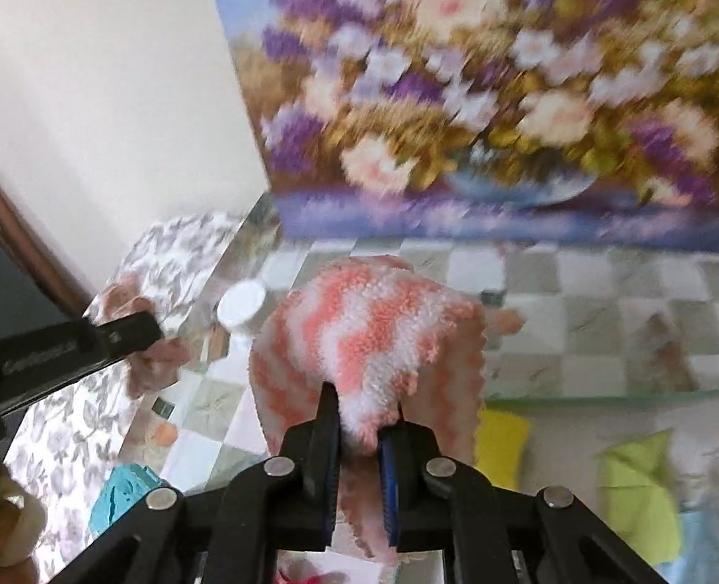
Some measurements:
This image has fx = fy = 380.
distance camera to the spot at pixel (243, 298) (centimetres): 31
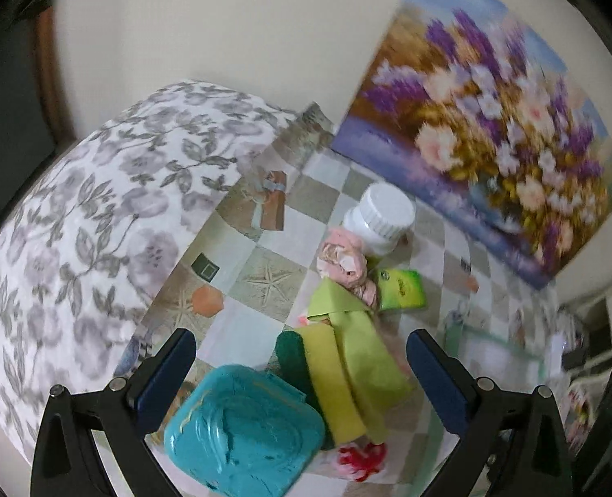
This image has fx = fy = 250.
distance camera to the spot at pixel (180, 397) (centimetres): 17
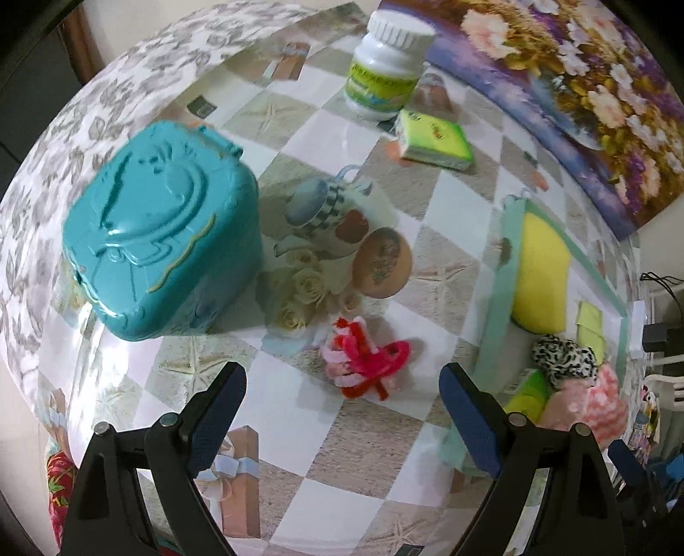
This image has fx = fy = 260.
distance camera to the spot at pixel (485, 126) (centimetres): 23
